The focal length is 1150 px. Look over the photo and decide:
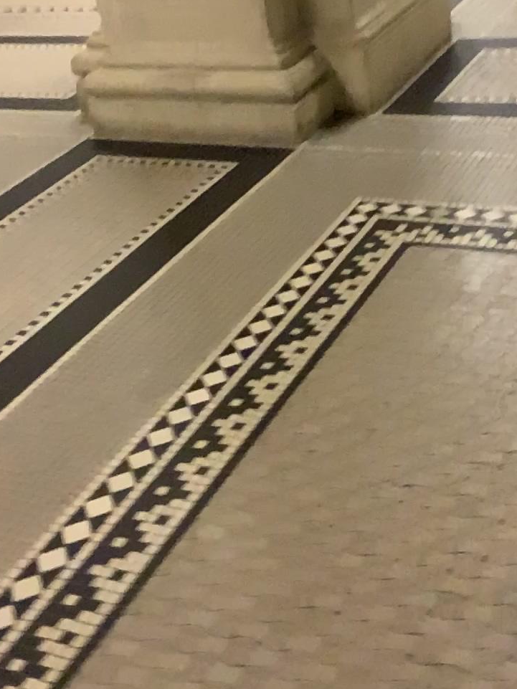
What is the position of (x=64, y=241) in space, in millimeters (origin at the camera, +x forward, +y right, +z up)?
(2820, -475, 252)

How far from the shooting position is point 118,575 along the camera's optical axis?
5.73 feet

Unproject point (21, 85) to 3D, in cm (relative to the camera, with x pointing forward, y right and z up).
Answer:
(412, -86, 94)

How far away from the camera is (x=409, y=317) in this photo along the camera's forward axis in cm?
223

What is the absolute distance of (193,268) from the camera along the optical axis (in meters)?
2.58

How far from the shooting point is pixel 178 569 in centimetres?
174

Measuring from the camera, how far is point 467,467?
182 cm

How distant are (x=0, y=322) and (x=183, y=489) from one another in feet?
2.60

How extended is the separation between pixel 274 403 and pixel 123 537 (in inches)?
15.3

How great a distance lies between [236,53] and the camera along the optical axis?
3.15 metres

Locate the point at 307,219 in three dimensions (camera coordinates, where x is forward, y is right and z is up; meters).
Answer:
(2.71, 0.11, 0.29)

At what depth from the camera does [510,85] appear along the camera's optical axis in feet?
10.8

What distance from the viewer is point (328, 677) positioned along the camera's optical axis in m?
1.51

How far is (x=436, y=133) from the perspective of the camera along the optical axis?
3.06 metres
